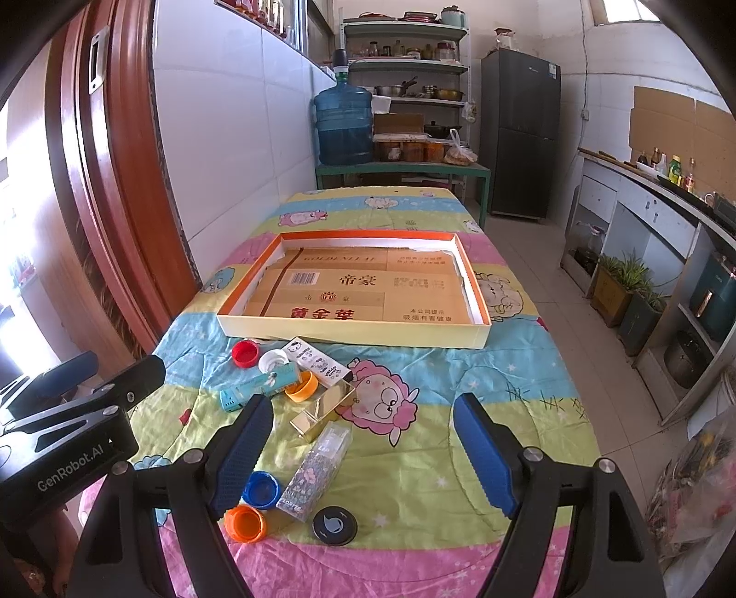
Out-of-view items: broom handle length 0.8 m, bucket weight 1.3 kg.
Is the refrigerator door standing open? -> No, it's closed.
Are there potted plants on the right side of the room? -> Yes, there are.
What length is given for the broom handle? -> The broom handle's length is given as 0.8 m.
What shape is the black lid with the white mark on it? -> Round.
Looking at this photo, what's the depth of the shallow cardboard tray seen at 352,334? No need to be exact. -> Estimated at 0.28 meters.
